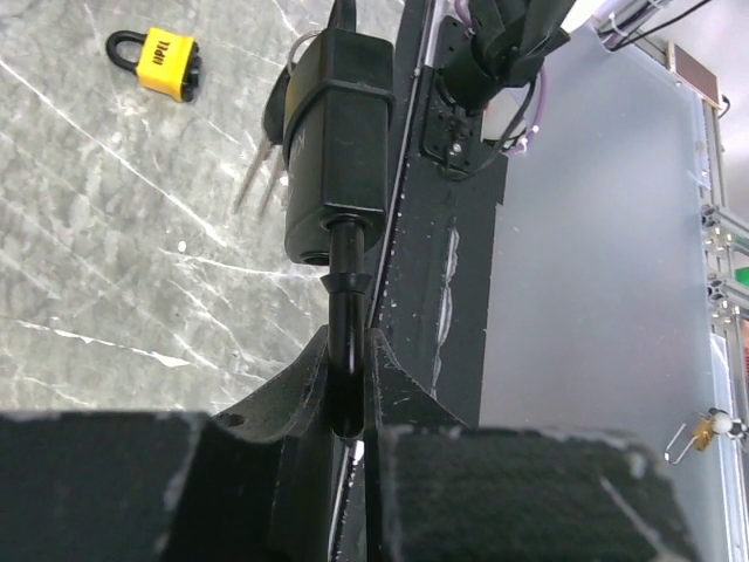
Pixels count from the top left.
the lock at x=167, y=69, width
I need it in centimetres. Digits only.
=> 4.7
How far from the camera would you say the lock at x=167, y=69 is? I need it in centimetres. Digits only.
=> 35.4
